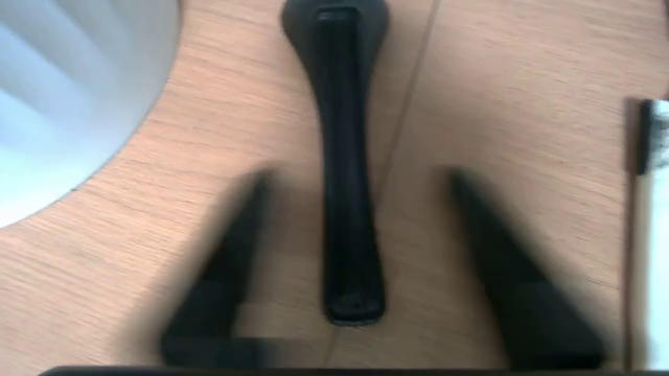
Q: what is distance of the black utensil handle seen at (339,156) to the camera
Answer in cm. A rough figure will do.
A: It's about 13 cm away.
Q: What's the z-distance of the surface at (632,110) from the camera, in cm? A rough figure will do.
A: Roughly 14 cm from the viewpoint.
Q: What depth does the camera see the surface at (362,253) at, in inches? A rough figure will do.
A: Around 5 in.
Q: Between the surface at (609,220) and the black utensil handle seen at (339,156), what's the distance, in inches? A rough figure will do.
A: Close to 4 in.
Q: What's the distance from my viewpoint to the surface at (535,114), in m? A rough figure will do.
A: Maybe 0.14 m.
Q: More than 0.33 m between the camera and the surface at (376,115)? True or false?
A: false
